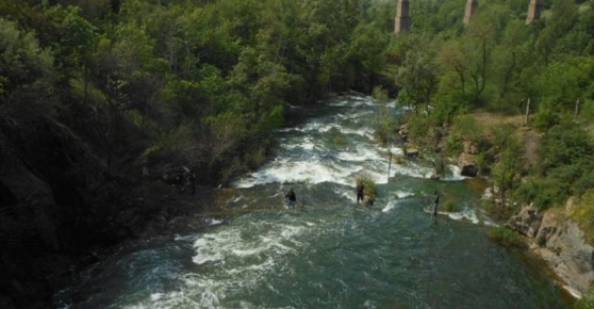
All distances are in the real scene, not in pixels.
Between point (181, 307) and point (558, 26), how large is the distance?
5655cm

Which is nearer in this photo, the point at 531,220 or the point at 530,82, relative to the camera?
the point at 531,220

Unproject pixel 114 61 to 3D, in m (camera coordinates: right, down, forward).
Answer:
(-9.03, -4.62, 24.96)

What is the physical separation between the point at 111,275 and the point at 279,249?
6.73 m

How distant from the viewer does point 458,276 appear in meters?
19.9

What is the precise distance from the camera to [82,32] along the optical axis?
24.1 m

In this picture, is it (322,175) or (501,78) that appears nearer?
(322,175)

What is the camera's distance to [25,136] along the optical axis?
1957cm

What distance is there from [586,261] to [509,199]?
25.2ft

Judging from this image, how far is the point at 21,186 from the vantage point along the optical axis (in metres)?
18.4

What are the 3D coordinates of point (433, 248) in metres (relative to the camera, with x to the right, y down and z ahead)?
(6.19, 4.26, 22.15)

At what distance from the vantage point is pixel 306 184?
2936 cm

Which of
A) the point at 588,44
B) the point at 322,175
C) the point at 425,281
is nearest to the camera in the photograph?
the point at 425,281

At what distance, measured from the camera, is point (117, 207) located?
76.4ft

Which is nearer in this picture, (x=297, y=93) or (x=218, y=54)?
(x=218, y=54)

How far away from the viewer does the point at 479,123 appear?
36.3 metres

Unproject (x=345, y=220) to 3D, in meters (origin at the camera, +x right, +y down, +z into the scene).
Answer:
(2.45, 3.30, 24.87)

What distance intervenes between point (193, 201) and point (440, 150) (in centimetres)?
1849

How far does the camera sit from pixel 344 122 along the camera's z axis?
4614 cm

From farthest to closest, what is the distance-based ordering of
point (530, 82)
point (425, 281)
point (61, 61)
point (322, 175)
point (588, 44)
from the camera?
point (588, 44) → point (530, 82) → point (322, 175) → point (61, 61) → point (425, 281)

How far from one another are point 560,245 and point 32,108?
22381 millimetres

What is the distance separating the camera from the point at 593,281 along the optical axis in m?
18.7

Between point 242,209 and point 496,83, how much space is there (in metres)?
24.8
